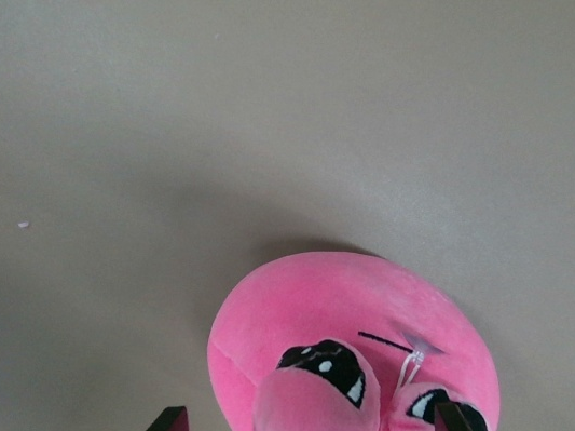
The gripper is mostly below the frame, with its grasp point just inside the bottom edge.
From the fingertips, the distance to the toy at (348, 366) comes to 0.9 in.
